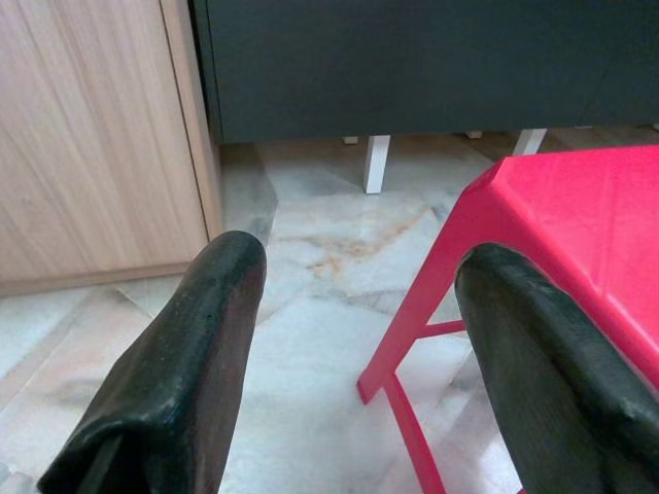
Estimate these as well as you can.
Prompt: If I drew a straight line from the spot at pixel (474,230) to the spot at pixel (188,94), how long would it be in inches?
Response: 16 inches

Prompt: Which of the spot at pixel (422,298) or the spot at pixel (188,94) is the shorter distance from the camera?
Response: the spot at pixel (422,298)

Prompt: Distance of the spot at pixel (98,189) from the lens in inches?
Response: 24 inches

